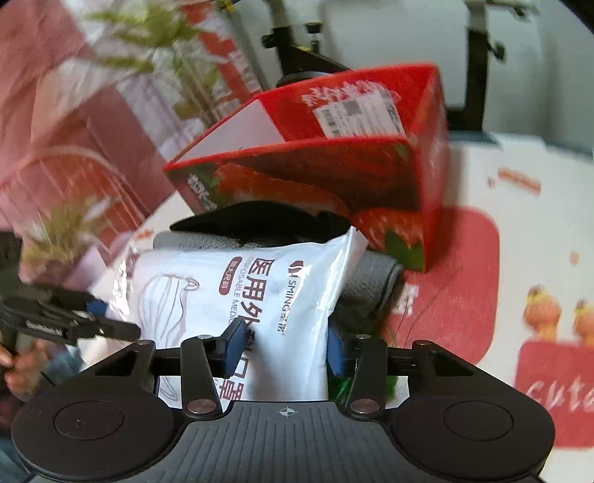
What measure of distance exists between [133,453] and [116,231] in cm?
58.5

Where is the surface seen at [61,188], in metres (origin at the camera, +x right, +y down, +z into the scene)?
(-0.439, -0.137, 0.398)

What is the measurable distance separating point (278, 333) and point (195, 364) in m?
0.07

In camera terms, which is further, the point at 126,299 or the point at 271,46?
the point at 271,46

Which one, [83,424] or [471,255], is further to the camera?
[471,255]

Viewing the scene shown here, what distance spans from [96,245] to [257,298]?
49.5 centimetres

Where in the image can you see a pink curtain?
(56, 93)

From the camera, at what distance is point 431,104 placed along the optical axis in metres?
0.18

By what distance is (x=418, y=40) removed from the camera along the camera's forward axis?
2.112 feet

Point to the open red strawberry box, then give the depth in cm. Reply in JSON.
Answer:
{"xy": [316, 175], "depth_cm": 19.9}

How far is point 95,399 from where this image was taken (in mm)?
53

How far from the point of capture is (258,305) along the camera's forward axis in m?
0.16

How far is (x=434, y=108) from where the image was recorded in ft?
0.63

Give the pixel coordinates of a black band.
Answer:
[260,223]

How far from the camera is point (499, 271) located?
7.22 inches

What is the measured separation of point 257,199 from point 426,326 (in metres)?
0.19

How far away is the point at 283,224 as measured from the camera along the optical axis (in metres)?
0.23

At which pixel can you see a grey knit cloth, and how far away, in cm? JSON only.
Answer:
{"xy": [368, 286], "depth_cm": 20.5}

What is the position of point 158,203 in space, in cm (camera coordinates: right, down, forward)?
(-29.4, -12.8, 58.5)

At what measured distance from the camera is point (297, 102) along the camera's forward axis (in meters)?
0.39

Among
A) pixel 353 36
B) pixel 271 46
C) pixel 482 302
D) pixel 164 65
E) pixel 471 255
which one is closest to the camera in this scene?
pixel 482 302

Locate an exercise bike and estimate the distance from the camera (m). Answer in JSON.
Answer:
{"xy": [297, 48], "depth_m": 0.672}
